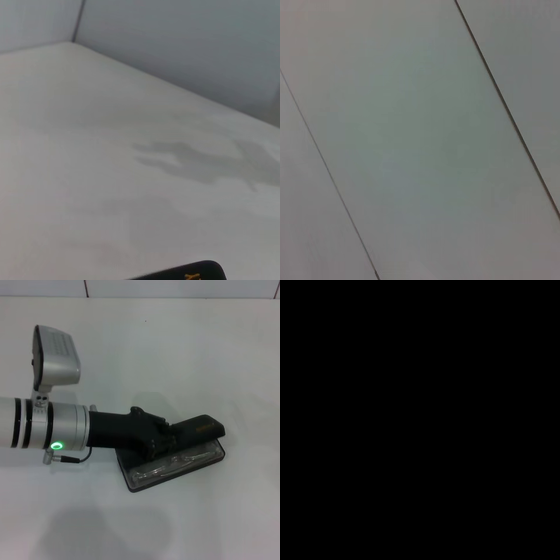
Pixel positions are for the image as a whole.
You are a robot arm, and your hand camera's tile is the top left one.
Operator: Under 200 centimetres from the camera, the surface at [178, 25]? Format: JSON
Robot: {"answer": true}
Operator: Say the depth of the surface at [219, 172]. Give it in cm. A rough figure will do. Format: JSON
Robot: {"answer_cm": 50}
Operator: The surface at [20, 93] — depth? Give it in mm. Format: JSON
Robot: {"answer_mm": 515}
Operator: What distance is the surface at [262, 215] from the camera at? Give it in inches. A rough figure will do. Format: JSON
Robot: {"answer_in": 17}
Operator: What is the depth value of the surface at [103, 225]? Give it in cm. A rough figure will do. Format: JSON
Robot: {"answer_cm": 34}
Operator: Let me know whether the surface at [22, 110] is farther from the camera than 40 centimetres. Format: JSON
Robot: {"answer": true}
